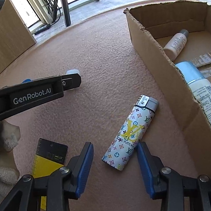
Input: The patterned lighter at (x=130, y=132) width?
Output: 22 mm.
Input: Depth to the small bottle at (x=176, y=42), please.
Output: 137 mm.
Input: What's the z-distance of the black-and-yellow card at (x=49, y=159) from the camera?
Output: 141 mm.
